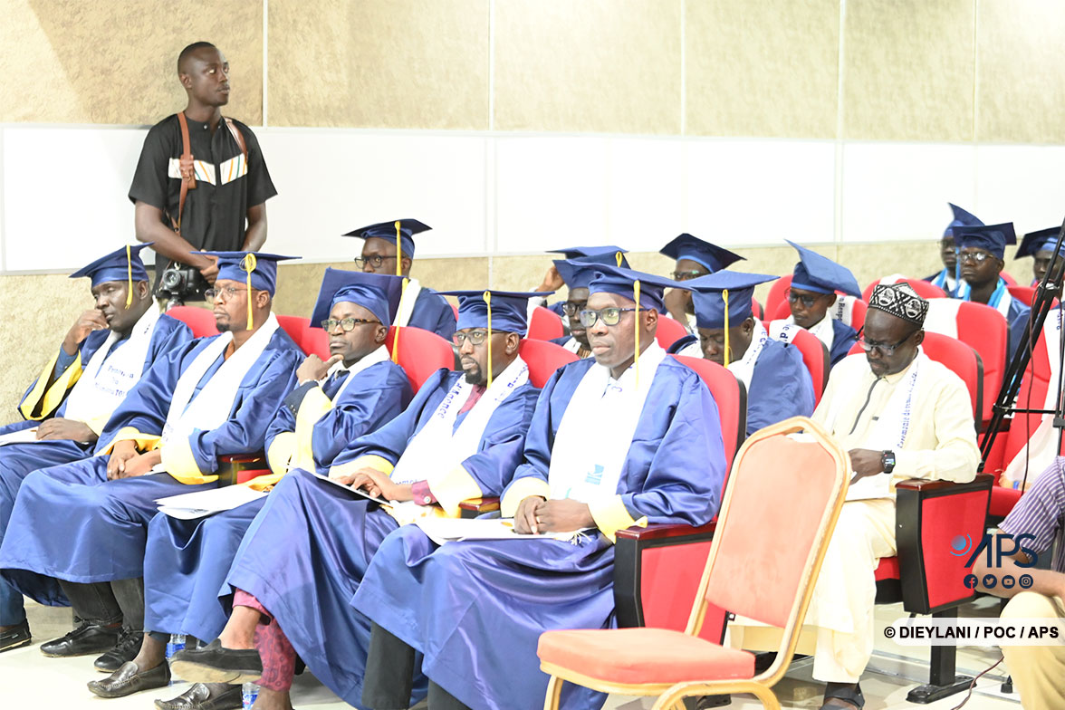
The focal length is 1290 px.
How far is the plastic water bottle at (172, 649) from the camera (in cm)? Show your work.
Opposite edges: (178, 634), (172, 685)
Physical size ≈ 17.2 cm
Size in pixels = √((178 - 172)² + (685 - 634)²) = 51 px
Distance = focal length × physical size / size in pixels = 1290 × 17.2 / 51 = 435.1 cm
